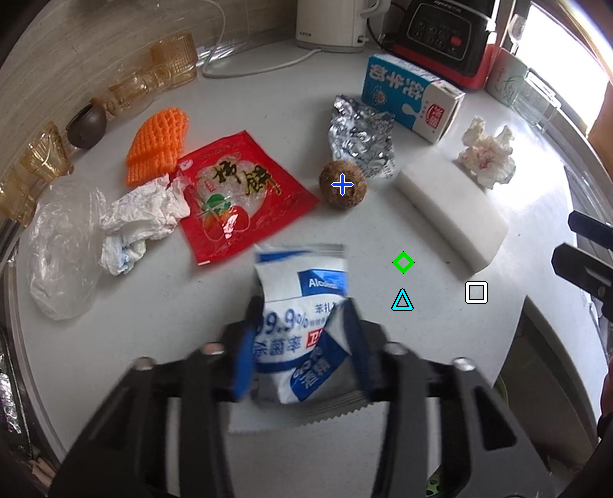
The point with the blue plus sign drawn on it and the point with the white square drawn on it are 12.9 cm apart.
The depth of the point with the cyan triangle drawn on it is 13.8 cm.
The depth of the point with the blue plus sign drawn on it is 15.1 cm.
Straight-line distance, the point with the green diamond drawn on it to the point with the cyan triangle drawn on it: 2.6 cm.
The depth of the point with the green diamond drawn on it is 14.9 cm.
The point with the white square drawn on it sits 13.8 cm from the camera.
